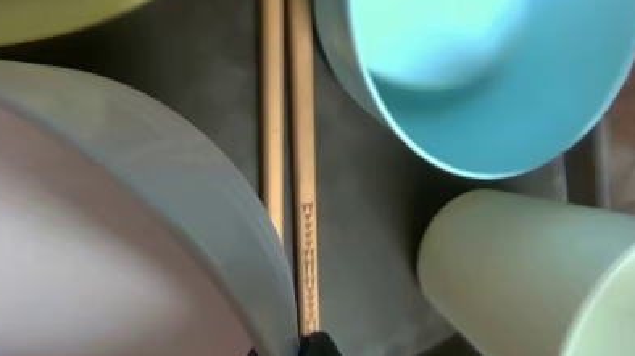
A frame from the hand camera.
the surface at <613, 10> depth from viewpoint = 19.4 cm
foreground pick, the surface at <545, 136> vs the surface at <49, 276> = The surface at <49, 276>
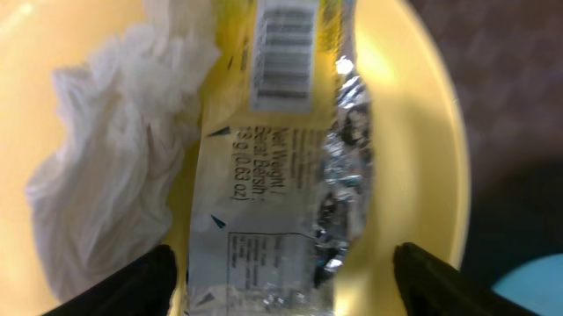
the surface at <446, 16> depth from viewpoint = 11.7 cm
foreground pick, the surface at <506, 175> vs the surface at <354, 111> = The surface at <354, 111>
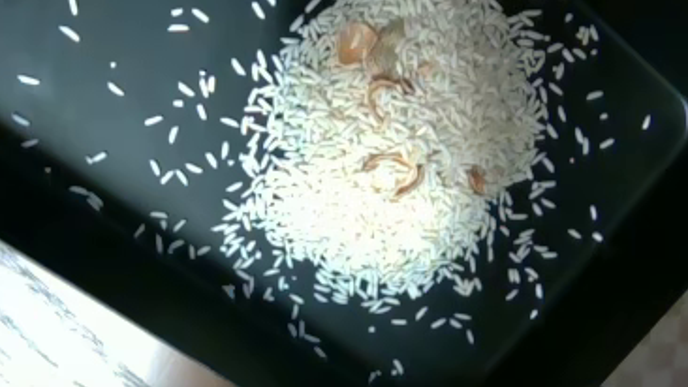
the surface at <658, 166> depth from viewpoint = 24.8 cm
